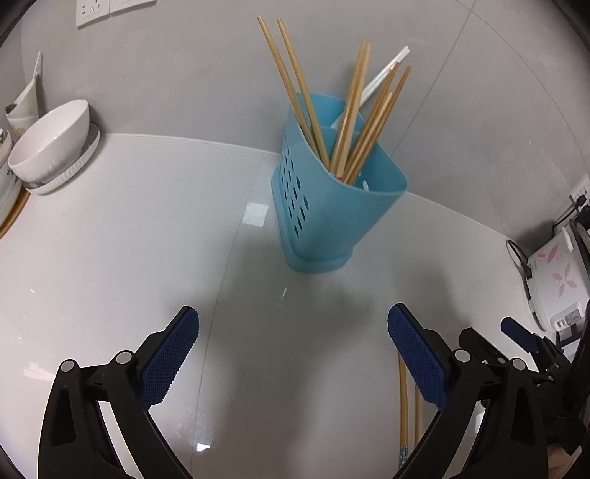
How far back from the lens is the point at column 479, row 317 in meters? No need to be exact.
0.28 meters
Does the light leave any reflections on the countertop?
Yes, the glossy white surface shows a few small bright reflections.
For this image, is the blue perforated utensil holder at column 332, row 207 less than 0.11 meters away from the camera?
No
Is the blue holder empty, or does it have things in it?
It has chopsticks in it
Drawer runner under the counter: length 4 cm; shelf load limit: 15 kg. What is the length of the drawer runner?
4 cm
Is the point at column 113, row 202 less than 0.4 meters out from the lens?
Yes
Where along the depth axis is the point at column 170, row 420, counting from the camera in meters? No need to be exact.
0.14 meters
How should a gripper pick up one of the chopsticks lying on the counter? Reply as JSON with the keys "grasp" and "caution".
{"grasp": "close the fingers gently across the middle of the stick", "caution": "avoid pressing the fingertips hard into the counter"}
